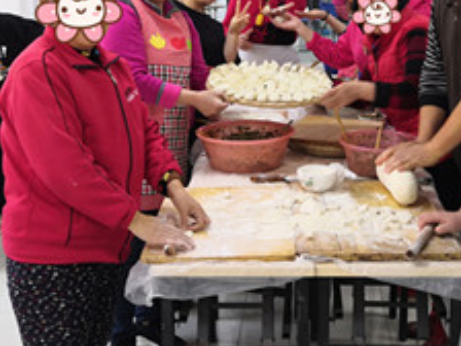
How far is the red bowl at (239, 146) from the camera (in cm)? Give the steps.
Edge pixels: (198, 139), (291, 139)
Real span: about 33.9 cm
Span in pixels = 291 - 198 = 93 px
Focal length: about 800 px
Depth = focal length * real span / span in pixels = 800 * 33.9 / 93 = 291.6 cm
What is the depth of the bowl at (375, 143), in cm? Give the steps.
Edge pixels: (340, 139), (410, 139)
Real span: about 25.0 cm
Span in pixels = 410 - 340 = 70 px
Depth = focal length * real span / span in pixels = 800 * 25.0 / 70 = 285.7 cm
